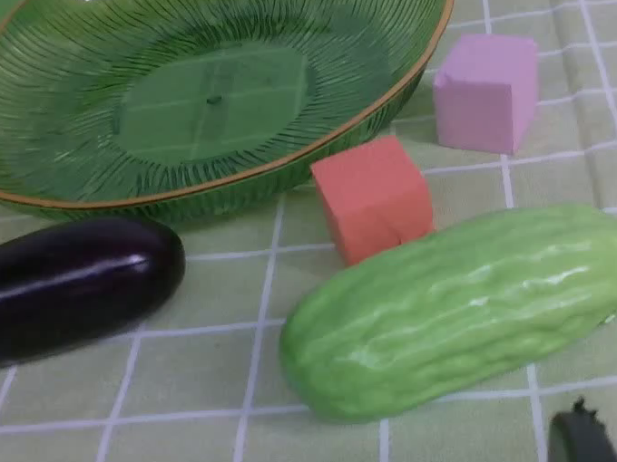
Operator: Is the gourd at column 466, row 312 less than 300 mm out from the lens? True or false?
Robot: true
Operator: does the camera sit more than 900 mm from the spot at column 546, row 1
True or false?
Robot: false
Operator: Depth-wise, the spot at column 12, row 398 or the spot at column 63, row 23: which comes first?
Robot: the spot at column 12, row 398
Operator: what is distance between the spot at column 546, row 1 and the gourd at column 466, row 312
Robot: 258 mm
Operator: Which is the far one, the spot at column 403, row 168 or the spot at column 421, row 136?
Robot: the spot at column 421, row 136
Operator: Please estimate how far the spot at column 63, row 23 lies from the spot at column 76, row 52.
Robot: 19 mm
